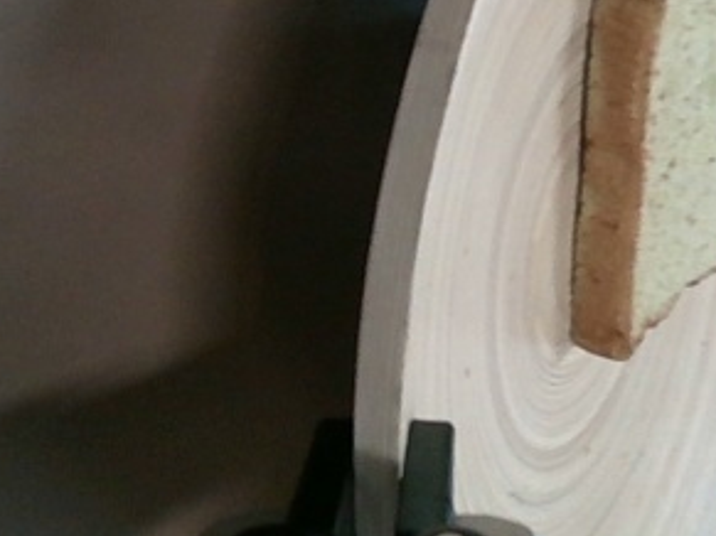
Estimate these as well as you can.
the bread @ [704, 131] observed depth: 263 mm
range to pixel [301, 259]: 204 mm
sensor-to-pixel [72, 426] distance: 166 mm
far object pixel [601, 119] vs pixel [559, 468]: pixel [559, 468]
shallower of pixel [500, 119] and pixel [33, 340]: pixel [33, 340]
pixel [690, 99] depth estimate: 249 mm
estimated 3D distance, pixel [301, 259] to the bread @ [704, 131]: 130 mm
